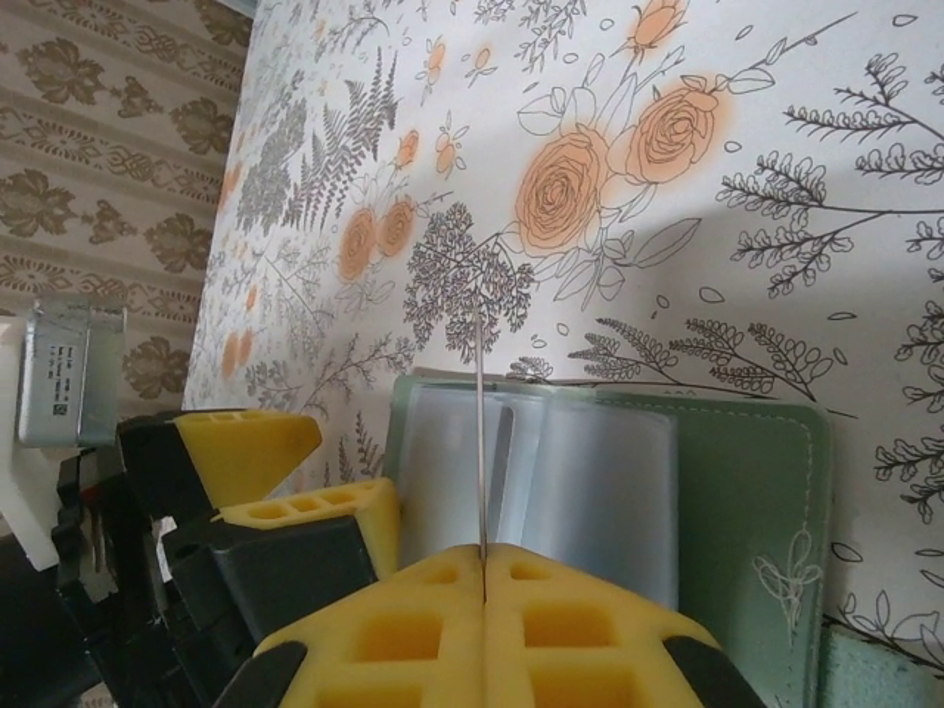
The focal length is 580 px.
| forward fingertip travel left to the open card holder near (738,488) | 0.027 m. |
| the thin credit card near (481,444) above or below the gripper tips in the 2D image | Above. |
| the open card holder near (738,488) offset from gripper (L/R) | Right by 0.054 m. |
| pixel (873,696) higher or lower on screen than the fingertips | Lower. |
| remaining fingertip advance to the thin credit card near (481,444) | 0.064 m. |
